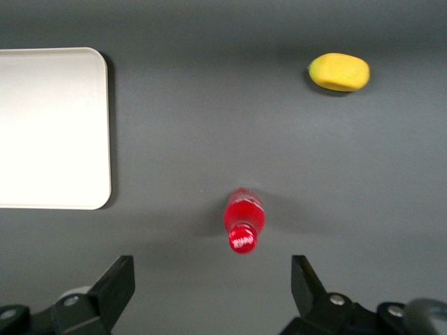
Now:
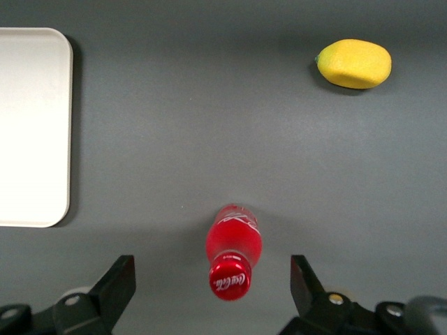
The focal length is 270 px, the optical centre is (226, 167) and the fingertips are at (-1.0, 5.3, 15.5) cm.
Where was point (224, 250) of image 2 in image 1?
[238, 221]
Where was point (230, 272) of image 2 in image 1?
[242, 235]
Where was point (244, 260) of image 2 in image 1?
[252, 228]
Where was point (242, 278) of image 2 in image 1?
[251, 239]
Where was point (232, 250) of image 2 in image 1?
[243, 221]
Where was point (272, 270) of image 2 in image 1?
[274, 239]
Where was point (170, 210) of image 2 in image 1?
[192, 193]
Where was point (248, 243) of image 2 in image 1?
[255, 217]
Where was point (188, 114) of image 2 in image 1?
[204, 115]
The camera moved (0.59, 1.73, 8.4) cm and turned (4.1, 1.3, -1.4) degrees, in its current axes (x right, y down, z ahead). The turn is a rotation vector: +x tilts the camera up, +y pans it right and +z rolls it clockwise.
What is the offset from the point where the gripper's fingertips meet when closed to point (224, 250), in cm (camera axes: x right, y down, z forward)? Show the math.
In image 1: (238, 221)
Lens distortion: small
With the camera's turn undone = (238, 221) rotated by (-4.1, -1.3, 1.4) degrees = (230, 242)
Shift in y = 242 - 250 = -8 px, too small to triangulate
Estimated depth ≈ 18.7 cm
Right of the camera = (x - centre x) * depth / focal length = (224 - 226) * 18.7 / 270 = -0.1 cm
Down from the camera = (y - centre y) * depth / focal length = (250 - 167) * 18.7 / 270 = 5.7 cm
Offset = (right, down, depth) - fingertips = (-0.1, 5.7, 18.7) - (-1.0, 5.3, 15.5) = (0.9, 0.4, 3.2) cm
Would closing now pinch that exact spot? no
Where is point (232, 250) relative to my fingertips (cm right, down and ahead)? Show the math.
In image 1: (243, 221)
Lens distortion: small
With the camera's turn undone = (243, 221) rotated by (-4.1, -1.3, 1.4) degrees = (236, 242)
Shift in y = 242 - 250 = -8 px, too small to triangulate
Estimated depth ≈ 18.1 cm
Right of the camera = (x - centre x) * depth / focal length = (232 - 226) * 18.1 / 270 = 0.4 cm
Down from the camera = (y - centre y) * depth / focal length = (250 - 167) * 18.1 / 270 = 5.6 cm
Offset = (right, down, depth) - fingertips = (0.4, 5.6, 18.1) - (-1.0, 5.3, 15.5) = (1.4, 0.3, 2.6) cm
Would closing now pinch that exact spot? no
